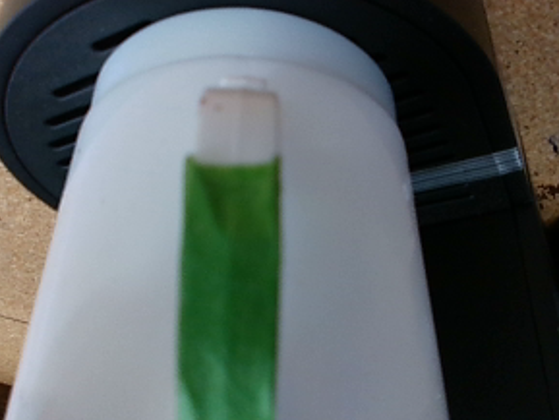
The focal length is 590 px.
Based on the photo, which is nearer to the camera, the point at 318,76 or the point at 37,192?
the point at 318,76

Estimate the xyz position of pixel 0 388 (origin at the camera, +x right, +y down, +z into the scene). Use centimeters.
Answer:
(-21.9, 14.0, 46.9)

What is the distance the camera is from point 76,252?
0.084 m

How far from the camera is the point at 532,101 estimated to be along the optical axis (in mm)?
169

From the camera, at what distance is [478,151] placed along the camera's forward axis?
139mm

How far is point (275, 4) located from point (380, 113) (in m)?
0.026

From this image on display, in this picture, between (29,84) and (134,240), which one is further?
(29,84)

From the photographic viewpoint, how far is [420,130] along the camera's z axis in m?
0.132

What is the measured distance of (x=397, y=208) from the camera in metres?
0.097

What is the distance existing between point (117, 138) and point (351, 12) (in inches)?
1.80

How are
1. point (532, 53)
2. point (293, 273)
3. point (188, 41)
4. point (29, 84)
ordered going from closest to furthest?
point (293, 273), point (188, 41), point (29, 84), point (532, 53)

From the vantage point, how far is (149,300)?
0.077 m

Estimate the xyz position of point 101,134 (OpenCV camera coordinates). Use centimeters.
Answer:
(-2.8, -1.2, 9.5)

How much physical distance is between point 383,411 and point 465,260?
3.58 inches

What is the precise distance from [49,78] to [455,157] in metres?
0.091

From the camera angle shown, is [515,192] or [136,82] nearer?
[136,82]

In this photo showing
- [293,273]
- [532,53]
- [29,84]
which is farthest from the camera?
[532,53]

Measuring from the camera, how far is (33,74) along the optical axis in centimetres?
11.9

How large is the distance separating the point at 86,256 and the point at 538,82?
0.433 feet

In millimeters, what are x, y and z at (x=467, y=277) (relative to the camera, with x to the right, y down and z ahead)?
(50, 18, 157)

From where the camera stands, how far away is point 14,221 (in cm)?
23.6

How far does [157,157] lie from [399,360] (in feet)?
0.149

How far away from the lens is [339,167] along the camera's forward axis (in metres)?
0.091
